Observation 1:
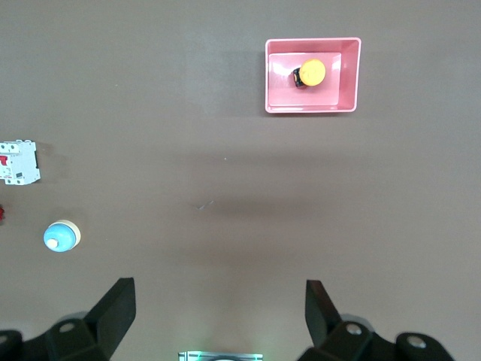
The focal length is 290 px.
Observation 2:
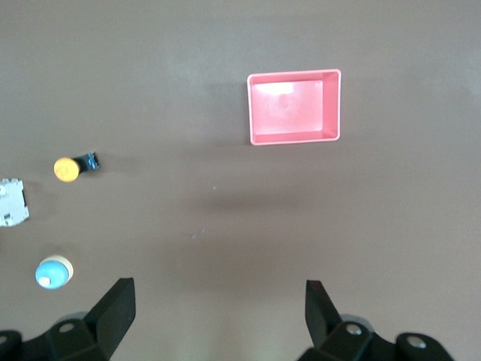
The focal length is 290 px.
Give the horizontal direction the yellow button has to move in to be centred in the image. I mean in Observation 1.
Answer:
left
